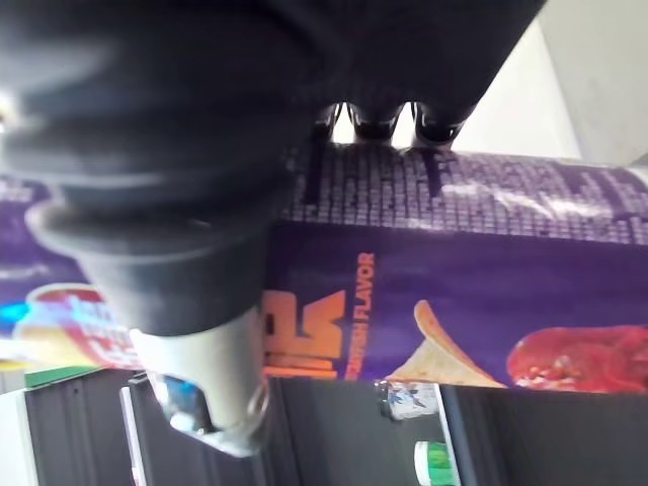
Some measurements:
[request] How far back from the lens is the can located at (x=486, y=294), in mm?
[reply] It's roughly 79 millimetres from the lens.
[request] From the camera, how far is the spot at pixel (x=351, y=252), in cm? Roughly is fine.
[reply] Estimated at 8 centimetres.
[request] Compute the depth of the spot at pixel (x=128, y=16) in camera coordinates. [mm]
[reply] Approximately 33 millimetres.
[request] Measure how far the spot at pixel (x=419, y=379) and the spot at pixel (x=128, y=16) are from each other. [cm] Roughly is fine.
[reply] Looks like 10 centimetres.
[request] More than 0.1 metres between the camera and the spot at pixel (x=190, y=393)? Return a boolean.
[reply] False
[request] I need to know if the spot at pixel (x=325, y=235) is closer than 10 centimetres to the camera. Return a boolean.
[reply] True
